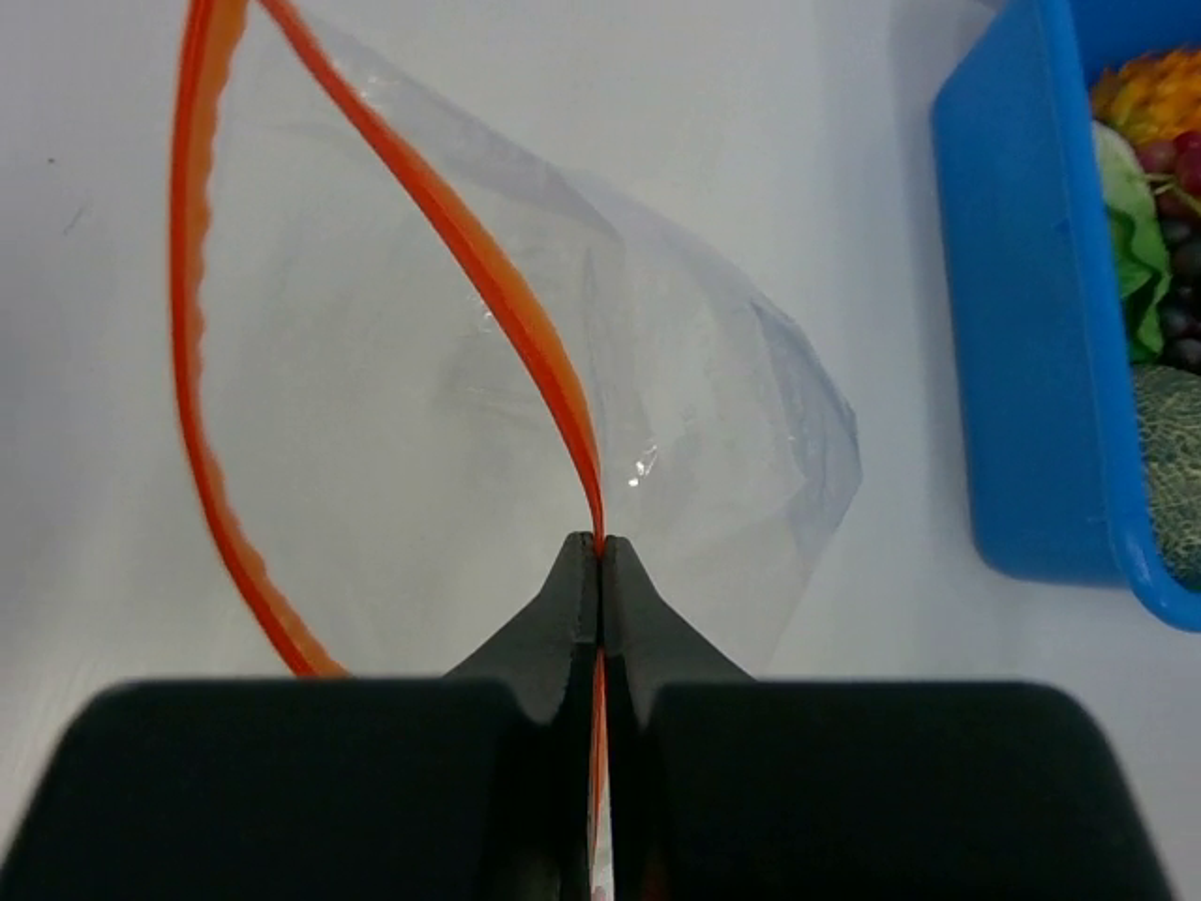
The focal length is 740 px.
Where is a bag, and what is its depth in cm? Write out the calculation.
Pixel: (372, 248)
Edge pixels: (173, 336), (802, 336)
Span in the image = 802 - 173 = 629 px
True span: about 32.9 cm
Distance = focal length * true span / span in the image = 740 * 32.9 / 629 = 38.7 cm
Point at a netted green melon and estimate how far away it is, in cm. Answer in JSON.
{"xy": [1170, 393], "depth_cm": 37.6}
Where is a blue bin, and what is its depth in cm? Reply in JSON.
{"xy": [1061, 515], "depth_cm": 35.4}
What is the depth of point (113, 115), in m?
0.349
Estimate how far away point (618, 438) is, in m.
0.391
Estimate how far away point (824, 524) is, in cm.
41.2
